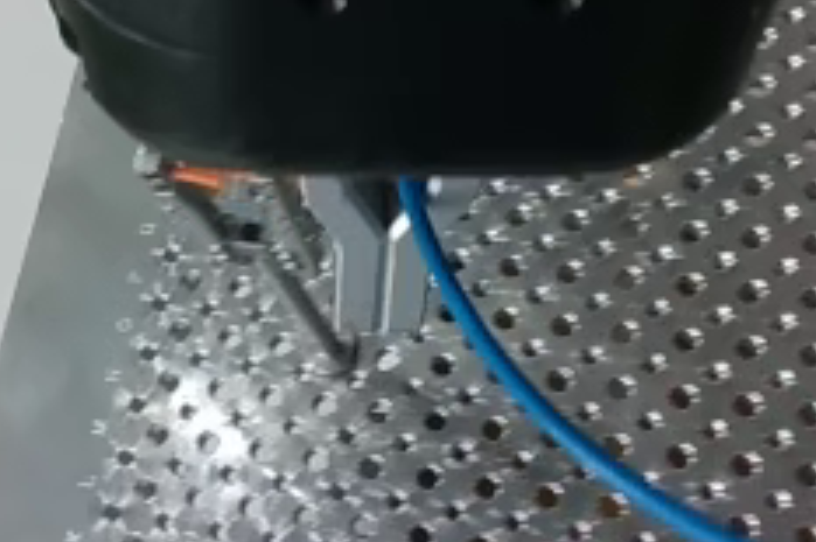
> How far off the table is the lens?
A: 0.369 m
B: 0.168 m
A
